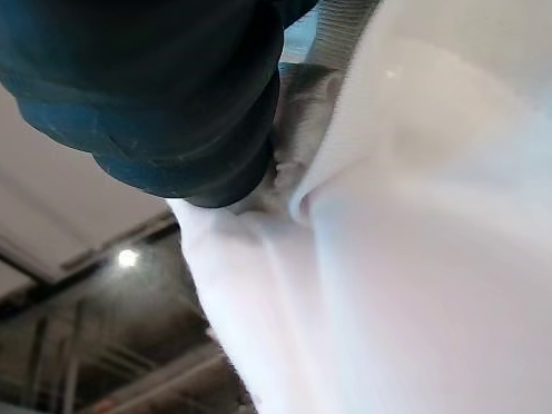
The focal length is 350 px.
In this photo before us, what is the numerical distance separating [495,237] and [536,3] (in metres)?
0.05

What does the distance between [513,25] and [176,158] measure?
76mm

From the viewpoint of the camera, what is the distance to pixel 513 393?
0.07m

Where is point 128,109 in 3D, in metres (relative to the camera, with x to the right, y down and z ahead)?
(-0.025, -0.016, 0.062)

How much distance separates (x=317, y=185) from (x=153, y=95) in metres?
0.04

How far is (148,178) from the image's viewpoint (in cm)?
7.7

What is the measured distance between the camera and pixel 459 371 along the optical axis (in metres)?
0.08

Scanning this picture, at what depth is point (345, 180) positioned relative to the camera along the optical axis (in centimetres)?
8.8

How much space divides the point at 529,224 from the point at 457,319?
2.7 centimetres

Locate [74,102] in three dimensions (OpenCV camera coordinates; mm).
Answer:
(-34, -18, 62)

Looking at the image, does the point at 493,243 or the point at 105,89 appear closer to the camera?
the point at 105,89

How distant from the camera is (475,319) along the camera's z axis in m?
0.08

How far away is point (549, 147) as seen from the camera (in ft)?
0.26

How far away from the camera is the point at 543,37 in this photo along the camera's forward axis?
0.07m

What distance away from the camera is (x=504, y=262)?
0.08 m

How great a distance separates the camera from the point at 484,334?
0.254ft

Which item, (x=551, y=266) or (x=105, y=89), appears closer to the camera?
(x=105, y=89)

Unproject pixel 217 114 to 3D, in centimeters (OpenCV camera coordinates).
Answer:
(-1.1, -1.7, 6.6)

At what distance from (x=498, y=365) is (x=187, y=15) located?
9.1 cm

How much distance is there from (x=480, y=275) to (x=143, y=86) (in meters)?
0.08

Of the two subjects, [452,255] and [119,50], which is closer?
[119,50]
